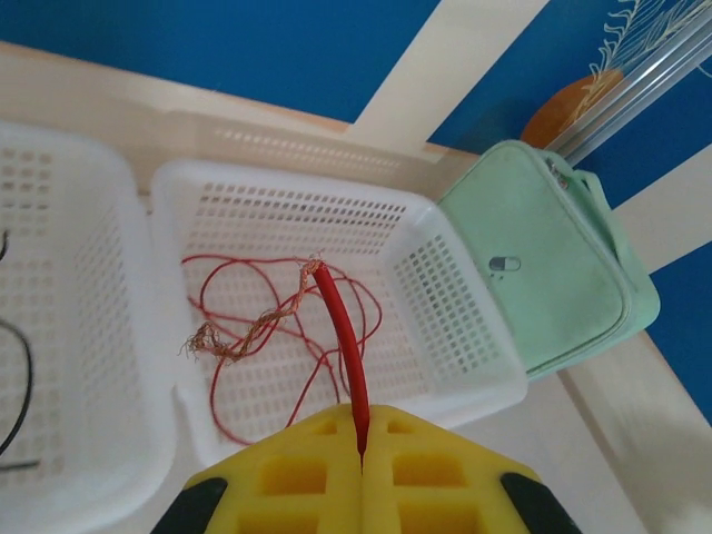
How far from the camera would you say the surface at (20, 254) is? Approximately 347 millimeters
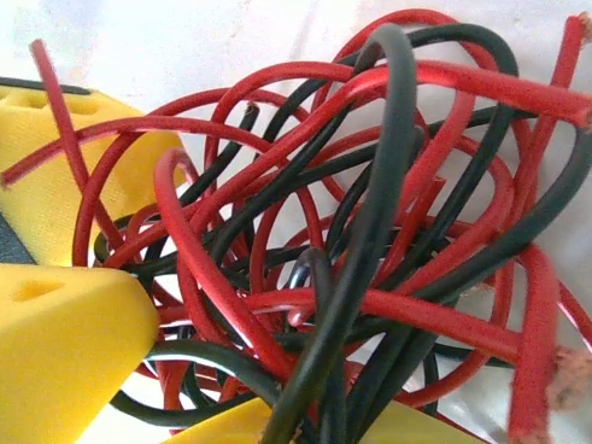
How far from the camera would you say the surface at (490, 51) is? Approximately 90 millimeters
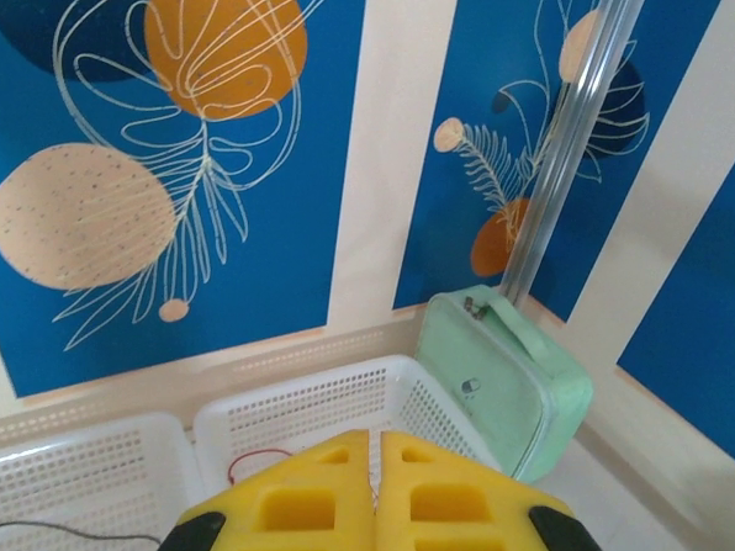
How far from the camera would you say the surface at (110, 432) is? Approximately 597 millimeters
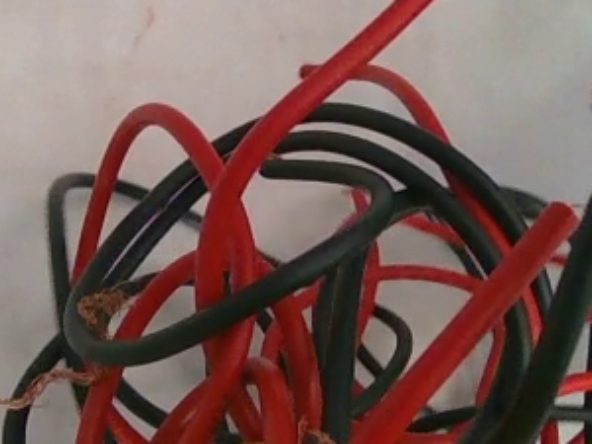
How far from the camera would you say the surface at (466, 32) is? Approximately 294 millimeters
